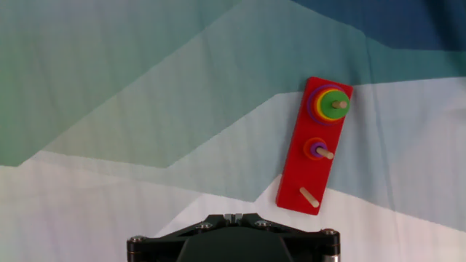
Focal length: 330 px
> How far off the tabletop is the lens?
0.436 metres.
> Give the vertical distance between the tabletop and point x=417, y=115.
0.000 metres.
